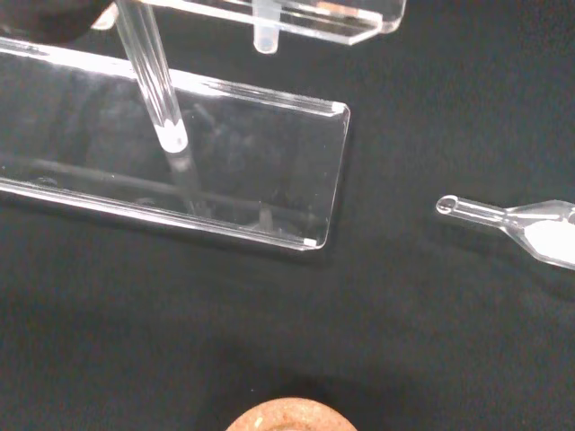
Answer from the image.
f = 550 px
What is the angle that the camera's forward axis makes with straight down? 20 degrees
